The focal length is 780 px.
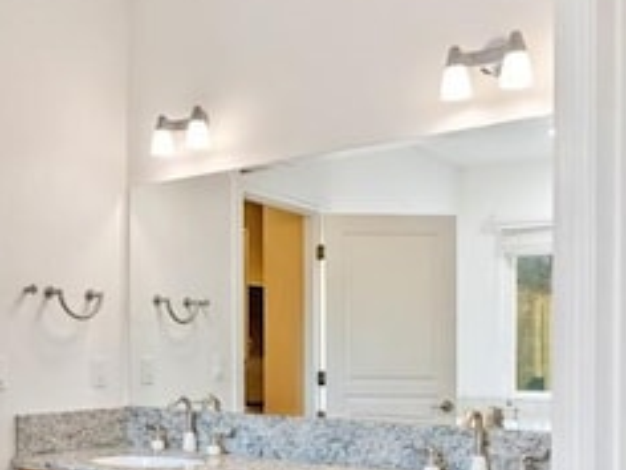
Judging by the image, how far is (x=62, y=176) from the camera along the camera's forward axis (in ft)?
9.71

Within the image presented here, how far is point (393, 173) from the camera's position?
269 cm

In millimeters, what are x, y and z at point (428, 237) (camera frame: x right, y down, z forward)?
(370, 23, 2640)

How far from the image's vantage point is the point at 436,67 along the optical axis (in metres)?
2.56

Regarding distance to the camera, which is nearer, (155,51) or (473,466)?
(473,466)

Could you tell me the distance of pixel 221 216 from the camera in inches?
120

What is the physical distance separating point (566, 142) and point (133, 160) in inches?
79.8

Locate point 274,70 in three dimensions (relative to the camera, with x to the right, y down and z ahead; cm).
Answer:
(-15, -57, 293)

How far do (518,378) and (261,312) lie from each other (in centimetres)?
97

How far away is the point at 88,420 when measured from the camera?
2908mm

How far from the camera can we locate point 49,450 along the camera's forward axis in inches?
108

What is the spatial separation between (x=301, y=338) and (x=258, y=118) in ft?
2.70

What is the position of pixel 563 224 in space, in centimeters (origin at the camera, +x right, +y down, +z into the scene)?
(49, -1, 162)

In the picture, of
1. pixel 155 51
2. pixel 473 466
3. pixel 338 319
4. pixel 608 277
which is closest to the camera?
pixel 608 277

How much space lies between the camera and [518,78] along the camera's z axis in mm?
2341

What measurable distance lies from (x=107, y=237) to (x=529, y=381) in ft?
5.62

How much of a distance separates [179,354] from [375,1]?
1.46 m

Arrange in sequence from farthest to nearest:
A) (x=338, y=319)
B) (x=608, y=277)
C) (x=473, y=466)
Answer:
(x=338, y=319), (x=473, y=466), (x=608, y=277)

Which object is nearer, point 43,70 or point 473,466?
point 473,466

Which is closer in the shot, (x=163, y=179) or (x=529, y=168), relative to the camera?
(x=529, y=168)

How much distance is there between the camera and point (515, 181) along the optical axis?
8.15ft

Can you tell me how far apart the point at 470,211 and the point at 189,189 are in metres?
1.14

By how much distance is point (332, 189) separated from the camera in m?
2.80
